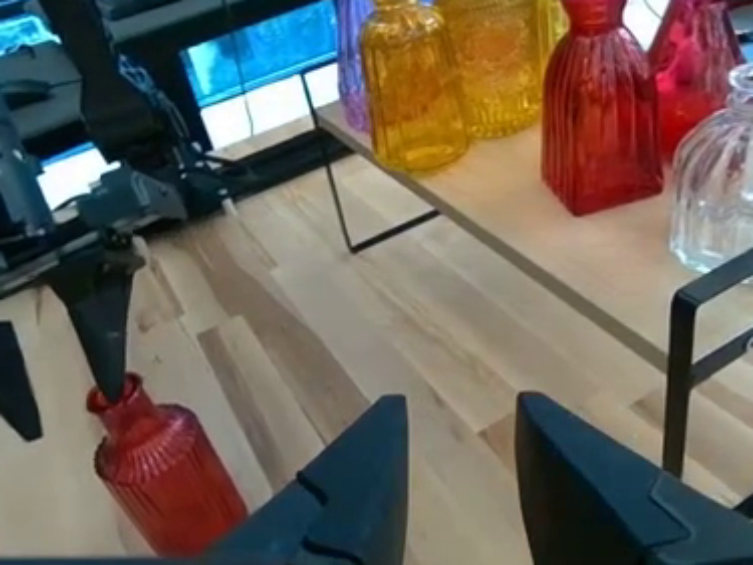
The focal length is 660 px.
Question: As seen by the hand camera, should the hand move up or down to line up on the yellow vase at column 410, row 67?
Answer: Go up.

Question: Robot, how far are your fingertips from the red vase at column 601, row 159, in millimetres?
Answer: Close to 264 mm.

Question: How far apart are the jaw tips and the black metal frame rail at column 685, row 377, in millimetres?
Answer: 175 mm.

Question: Is the yellow vase at column 410, row 67 beyond where the jaws end up after a 800 mm advance along their pointing direction? Reply YES or NO.
Answer: NO.

Question: Where is the yellow vase at column 410, row 67 left-right relative to the gripper fingers, and how far, in millimetres?
Answer: Roughly 5 mm to the left.

